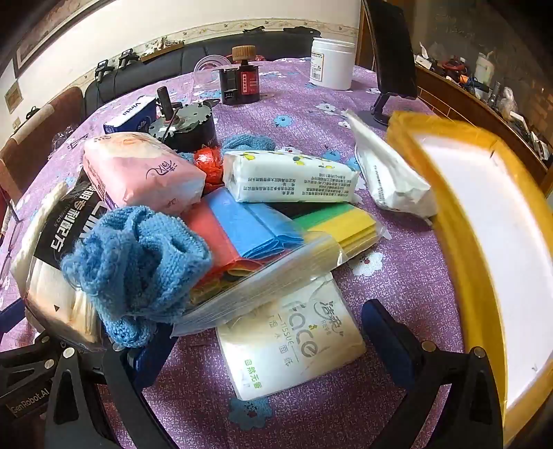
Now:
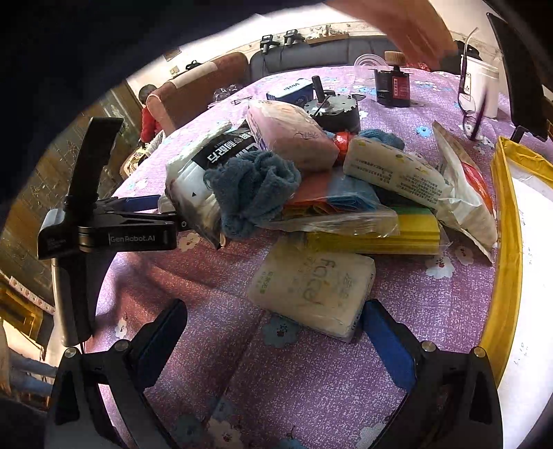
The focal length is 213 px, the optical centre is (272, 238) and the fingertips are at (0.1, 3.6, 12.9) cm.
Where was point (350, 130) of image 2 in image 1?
[207, 143]
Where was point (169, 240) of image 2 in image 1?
[60, 385]
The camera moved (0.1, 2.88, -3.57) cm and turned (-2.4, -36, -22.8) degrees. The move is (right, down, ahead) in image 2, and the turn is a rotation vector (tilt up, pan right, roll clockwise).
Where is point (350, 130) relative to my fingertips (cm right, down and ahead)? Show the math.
In image 1: (207, 143)
Lens distortion: too large to triangulate
Estimated depth ≈ 18.1 cm
Right of the camera ≈ 7.7 cm
Down from the camera ≈ -10.8 cm
From the fingertips = (right, down, depth) − fingertips = (7.7, -10.8, 18.1) − (0.1, 3.6, 12.9) = (7.6, -14.4, 5.2) cm
Between the fingers? no
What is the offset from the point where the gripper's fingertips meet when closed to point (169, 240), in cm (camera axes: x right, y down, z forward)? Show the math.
In image 1: (60, 385)
Lens distortion: too large to triangulate
Estimated depth ≈ 13.8 cm
Right of the camera ≈ -7.3 cm
Down from the camera ≈ 0.1 cm
From the fingertips = (right, down, depth) − fingertips = (-7.3, 0.1, 13.8) − (0.1, 3.6, 12.9) = (-7.4, -3.5, 0.9) cm
Between the fingers? no
